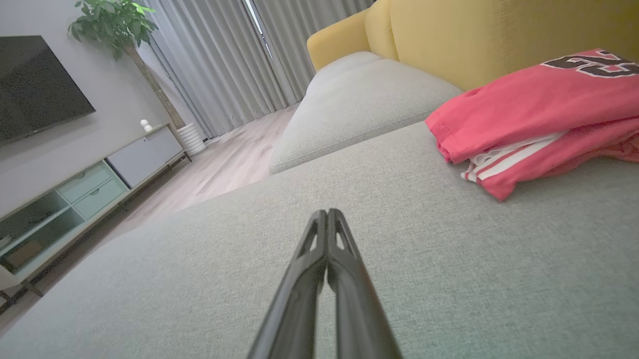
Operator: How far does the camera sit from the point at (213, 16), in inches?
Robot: It's 130.4 inches away.
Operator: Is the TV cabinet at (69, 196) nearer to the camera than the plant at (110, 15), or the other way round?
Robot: The TV cabinet is nearer the lens.
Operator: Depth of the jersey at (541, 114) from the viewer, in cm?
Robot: About 22.0 centimetres from the camera.
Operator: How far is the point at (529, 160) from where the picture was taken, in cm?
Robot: I'd say 20.4 centimetres.
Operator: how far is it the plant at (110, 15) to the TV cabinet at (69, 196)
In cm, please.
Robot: They're about 193.1 centimetres apart.
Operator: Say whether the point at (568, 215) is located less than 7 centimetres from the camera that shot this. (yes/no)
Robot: No.
